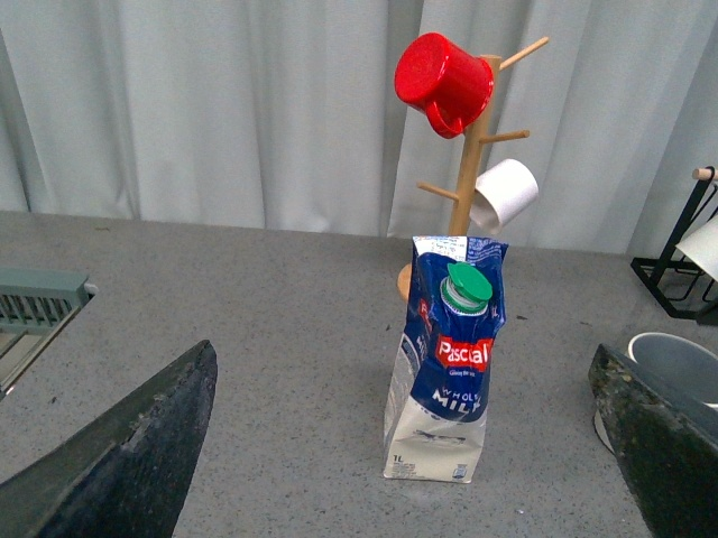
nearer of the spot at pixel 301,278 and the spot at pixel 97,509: The spot at pixel 97,509.
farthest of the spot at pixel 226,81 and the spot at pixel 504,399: The spot at pixel 226,81.
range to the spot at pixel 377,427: 415 mm.
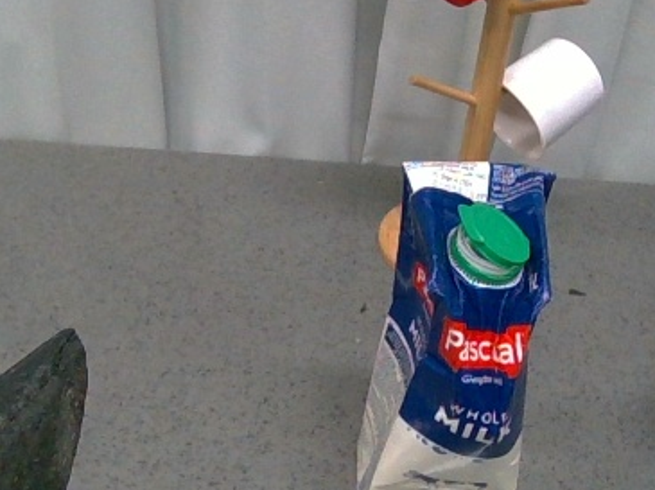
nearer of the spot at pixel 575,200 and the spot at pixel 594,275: The spot at pixel 594,275.
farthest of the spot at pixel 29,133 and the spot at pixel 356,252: The spot at pixel 29,133.
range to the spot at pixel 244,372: 476 mm.
